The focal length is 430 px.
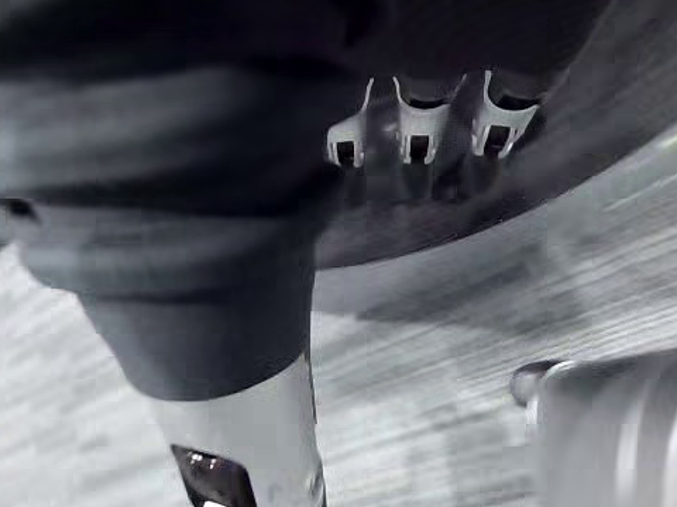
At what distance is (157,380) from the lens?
6.2cm

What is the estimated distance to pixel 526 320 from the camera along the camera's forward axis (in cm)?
53.6

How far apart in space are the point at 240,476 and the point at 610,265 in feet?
1.852

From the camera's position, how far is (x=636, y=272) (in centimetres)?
49.7

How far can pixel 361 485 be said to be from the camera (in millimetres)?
571

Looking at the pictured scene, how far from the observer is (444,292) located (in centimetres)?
56.1

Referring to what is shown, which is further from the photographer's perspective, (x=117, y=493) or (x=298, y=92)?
(x=117, y=493)

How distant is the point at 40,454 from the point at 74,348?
225 millimetres

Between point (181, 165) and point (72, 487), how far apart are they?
102.1 centimetres

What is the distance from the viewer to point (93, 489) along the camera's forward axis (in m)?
0.785

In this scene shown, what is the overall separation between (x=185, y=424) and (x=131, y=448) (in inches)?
33.62

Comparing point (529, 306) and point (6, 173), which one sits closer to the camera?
point (6, 173)

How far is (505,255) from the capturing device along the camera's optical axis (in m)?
0.560

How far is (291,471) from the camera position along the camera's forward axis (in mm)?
73

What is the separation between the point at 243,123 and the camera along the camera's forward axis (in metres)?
0.048

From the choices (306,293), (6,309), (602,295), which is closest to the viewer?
(306,293)

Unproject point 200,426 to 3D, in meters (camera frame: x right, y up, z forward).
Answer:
(-0.021, -0.027, 0.065)

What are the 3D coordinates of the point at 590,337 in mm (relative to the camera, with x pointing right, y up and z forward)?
(307, -102, 501)

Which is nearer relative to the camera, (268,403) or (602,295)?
(268,403)

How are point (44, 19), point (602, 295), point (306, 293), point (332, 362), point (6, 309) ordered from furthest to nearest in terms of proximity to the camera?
point (6, 309) → point (332, 362) → point (602, 295) → point (306, 293) → point (44, 19)

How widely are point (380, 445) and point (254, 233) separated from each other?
591 millimetres

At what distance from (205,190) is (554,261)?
1.868 feet

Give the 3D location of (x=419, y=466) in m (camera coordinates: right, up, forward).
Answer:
(0.108, -0.285, 0.546)
